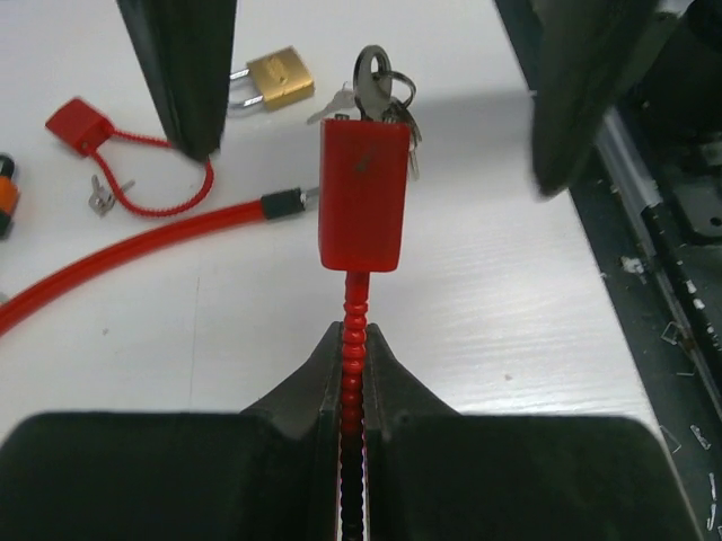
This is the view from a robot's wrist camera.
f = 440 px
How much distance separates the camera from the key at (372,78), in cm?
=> ~9 cm
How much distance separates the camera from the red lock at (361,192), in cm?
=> ~9 cm
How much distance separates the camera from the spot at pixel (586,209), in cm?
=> ~29 cm
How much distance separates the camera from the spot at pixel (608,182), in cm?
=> ~30 cm
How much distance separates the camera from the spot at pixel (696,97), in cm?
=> ~26 cm
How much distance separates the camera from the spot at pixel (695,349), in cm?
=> ~24 cm
